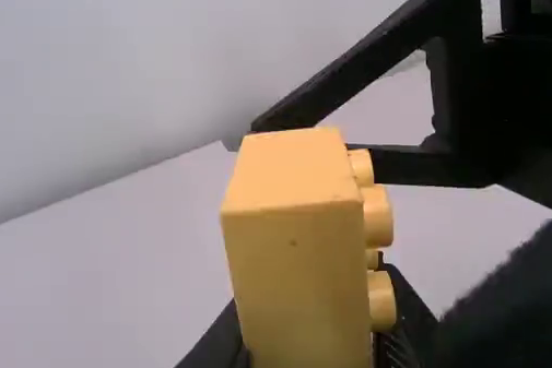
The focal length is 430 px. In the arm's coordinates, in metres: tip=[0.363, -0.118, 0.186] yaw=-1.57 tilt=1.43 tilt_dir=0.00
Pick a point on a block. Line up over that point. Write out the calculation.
Block: pixel (296, 274)
Spot straight below the gripper: (324, 289)
Gap right in the picture ≈ -0.003 m
Gap up in the picture ≈ -0.021 m, ignoring height (the point only appears above the landing spot because of the viewpoint)
Picture right, in the arm's axes = (cos(yaw), sin(yaw)) = (cos(-1.57), sin(-1.57)) = (0.001, -1.000)
Picture up, in the arm's axes = (-sin(yaw), cos(yaw)) = (1.000, 0.001)
Move = gap right × picture right + gap up × picture up = -0.003 × (0.001, -1.000) + (-0.021) × (1.000, 0.001) = (-0.021, 0.003) m
New position = tip + move = (0.363, -0.118) + (-0.021, 0.003) = (0.342, -0.115) m
Distance to move = √((-0.021)² + 0.003²) = 0.021 m
Lined up to begin with (within 0.02 m)? 0.021 ≥ 0.02, so no
